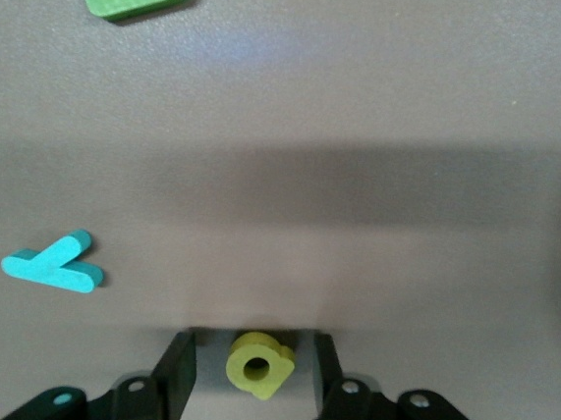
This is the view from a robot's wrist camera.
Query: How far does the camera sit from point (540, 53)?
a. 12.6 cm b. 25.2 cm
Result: a
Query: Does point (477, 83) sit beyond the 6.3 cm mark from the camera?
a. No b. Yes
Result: b
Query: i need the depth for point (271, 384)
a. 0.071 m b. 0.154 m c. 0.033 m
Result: b
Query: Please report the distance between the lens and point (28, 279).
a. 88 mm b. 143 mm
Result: b
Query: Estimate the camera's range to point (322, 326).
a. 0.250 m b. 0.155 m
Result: b
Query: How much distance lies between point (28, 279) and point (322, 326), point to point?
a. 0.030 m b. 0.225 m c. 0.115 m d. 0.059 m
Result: c
